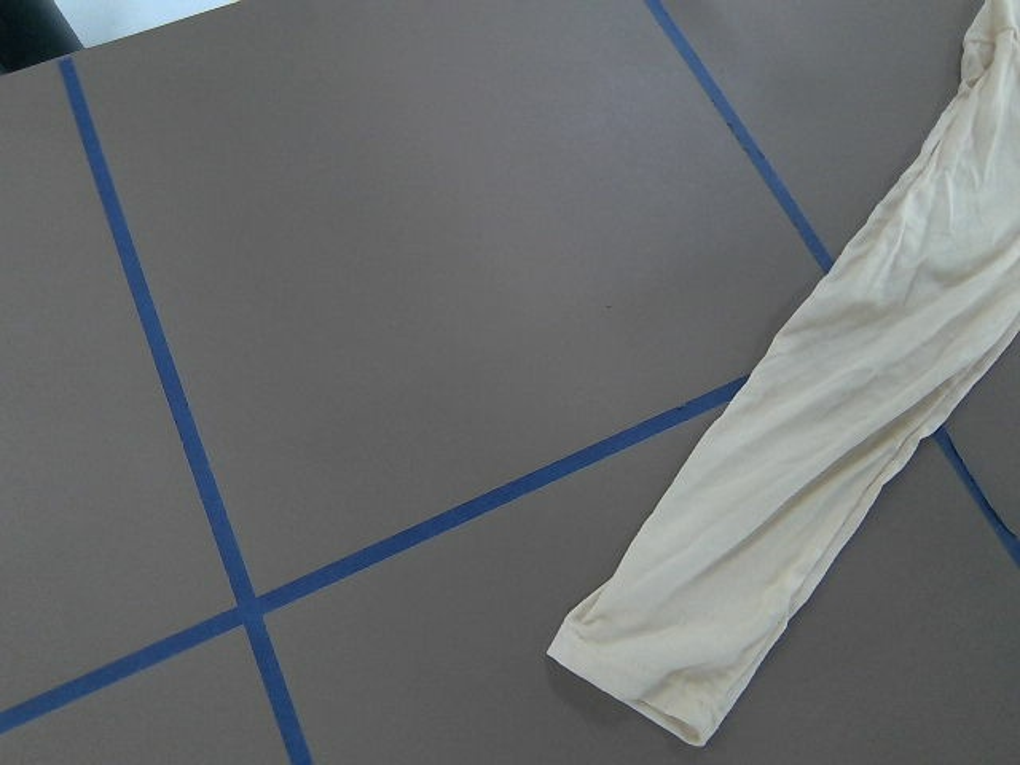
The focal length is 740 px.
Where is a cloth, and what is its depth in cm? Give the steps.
Pixel: (912, 314)
Opposite edges: (783, 327), (933, 430)
Span in the image = √((933 − 783)² + (430 − 327)²) = 182 px
Actual span ≈ 10.5 cm
Depth = focal length × actual span / span in the image = 740 × 10.5 / 182 = 42.7 cm
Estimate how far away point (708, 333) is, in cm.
45.8
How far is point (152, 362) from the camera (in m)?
0.437
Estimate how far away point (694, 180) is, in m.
0.493
